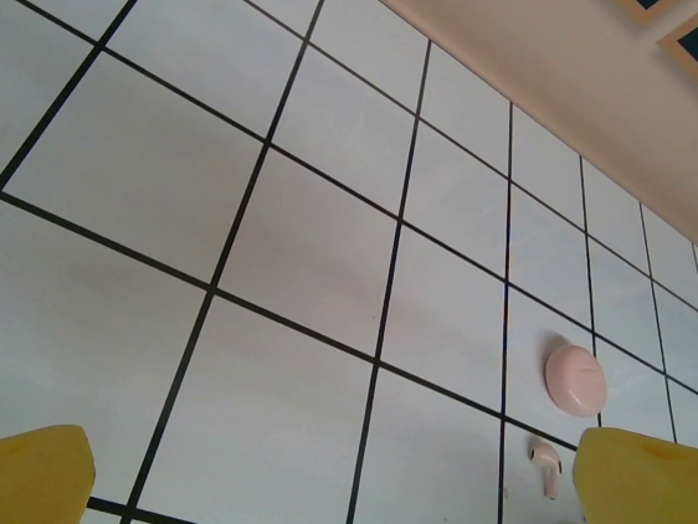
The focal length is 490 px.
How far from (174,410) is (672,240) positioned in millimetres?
563

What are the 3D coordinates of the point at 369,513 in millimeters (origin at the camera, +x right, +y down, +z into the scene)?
(10, 123, 237)

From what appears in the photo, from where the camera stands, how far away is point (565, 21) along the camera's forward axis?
43.3 centimetres

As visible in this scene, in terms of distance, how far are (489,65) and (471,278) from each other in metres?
0.238

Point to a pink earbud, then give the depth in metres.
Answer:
(543, 465), 0.310 metres

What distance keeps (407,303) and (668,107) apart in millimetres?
367

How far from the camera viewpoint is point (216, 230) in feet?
0.816

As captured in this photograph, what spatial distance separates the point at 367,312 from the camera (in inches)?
11.12

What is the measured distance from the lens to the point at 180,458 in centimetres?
20.0

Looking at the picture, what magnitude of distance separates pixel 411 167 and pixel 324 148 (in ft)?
0.237

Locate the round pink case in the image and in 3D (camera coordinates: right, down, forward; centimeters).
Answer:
(575, 378), at (15.5, 7.9, 33.9)

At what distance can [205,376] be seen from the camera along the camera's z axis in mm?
218

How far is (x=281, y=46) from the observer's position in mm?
325

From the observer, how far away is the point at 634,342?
43.3 cm

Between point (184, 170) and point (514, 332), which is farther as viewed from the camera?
point (514, 332)

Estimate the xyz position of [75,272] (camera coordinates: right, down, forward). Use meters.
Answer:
(-0.117, 0.004, 0.203)

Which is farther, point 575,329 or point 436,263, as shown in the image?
point 575,329

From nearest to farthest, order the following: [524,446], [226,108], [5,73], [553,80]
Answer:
[5,73], [226,108], [524,446], [553,80]

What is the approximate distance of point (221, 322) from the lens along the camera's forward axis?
232 mm
